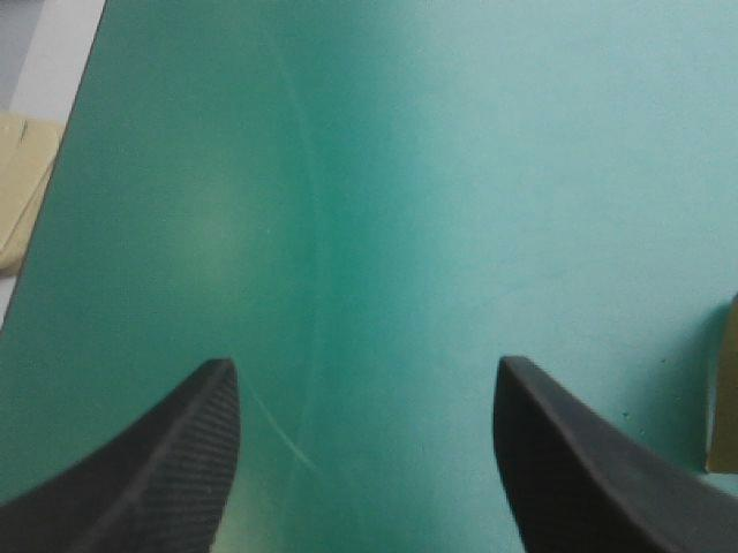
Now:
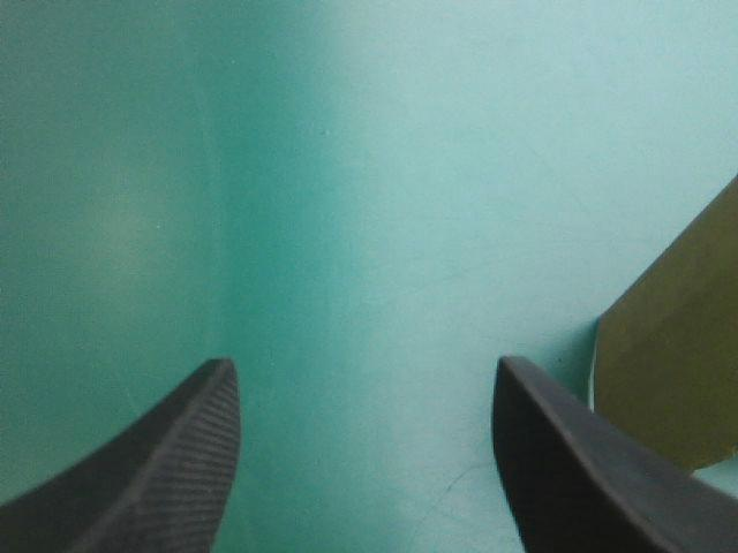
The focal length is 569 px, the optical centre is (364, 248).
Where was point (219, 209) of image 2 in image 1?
[320, 212]
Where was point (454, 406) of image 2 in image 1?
hidden
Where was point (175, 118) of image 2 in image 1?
[277, 126]
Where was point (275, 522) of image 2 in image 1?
[382, 509]
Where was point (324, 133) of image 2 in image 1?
[417, 136]
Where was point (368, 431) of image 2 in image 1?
[468, 427]
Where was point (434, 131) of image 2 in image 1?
[527, 130]
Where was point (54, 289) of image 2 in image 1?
[177, 289]
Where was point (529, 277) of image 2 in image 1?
[630, 277]
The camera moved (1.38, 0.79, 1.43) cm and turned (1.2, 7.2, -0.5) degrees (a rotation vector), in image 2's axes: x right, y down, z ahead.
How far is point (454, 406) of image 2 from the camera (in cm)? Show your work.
In image 1: hidden, so can't triangulate
Depth by eye ≈ 30.3 cm
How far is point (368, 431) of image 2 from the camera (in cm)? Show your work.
In image 1: (468, 427)
Lens distortion: small
Corrected for the turn = (468, 427) rotated by (-1.2, -7.2, 0.5) degrees = (394, 438)
Parallax in x = 394 − 368 = 26 px
Pixels from centre = 394 − 364 = 30 px
Depth = (focal length × move right − pixels from centre × move ahead) / parallax = (569 × 1.38 − 30 × 1.43) / 26 = (785.22 − 42.9) / 26 = 742.32 / 26 = 28.6 cm
